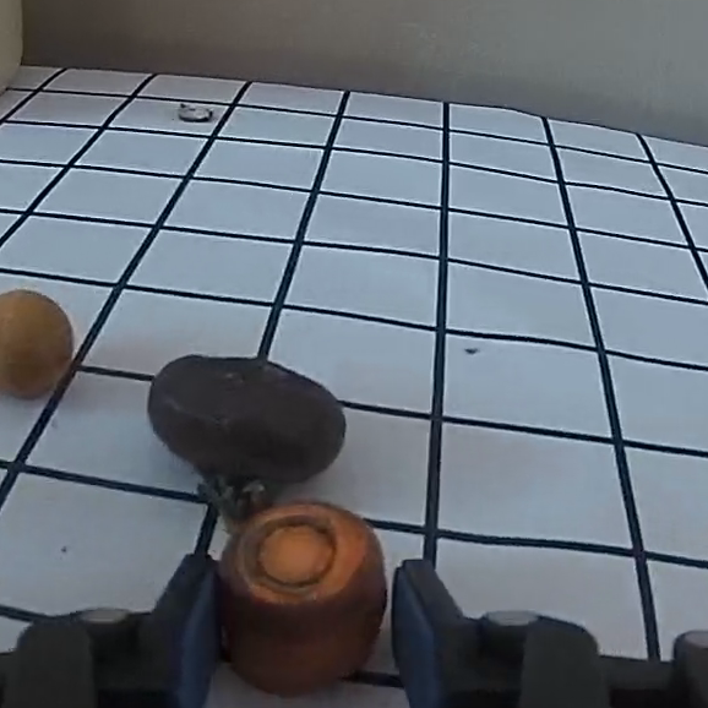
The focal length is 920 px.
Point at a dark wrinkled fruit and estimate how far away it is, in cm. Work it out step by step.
Location: (245, 417)
Edge pixels: (148, 407), (344, 431)
Size in the image = √((344 - 148)² + (431 - 407)²) = 197 px
Physical size ≈ 4.3 cm
Distance = focal length · physical size / size in the image = 920 · 4.3 / 197 = 20.1 cm
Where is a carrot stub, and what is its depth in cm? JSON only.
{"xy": [301, 595], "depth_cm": 13.4}
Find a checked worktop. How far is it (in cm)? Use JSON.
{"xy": [576, 288], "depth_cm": 29.2}
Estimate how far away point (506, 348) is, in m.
0.26
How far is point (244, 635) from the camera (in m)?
0.14
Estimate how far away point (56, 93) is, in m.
0.41
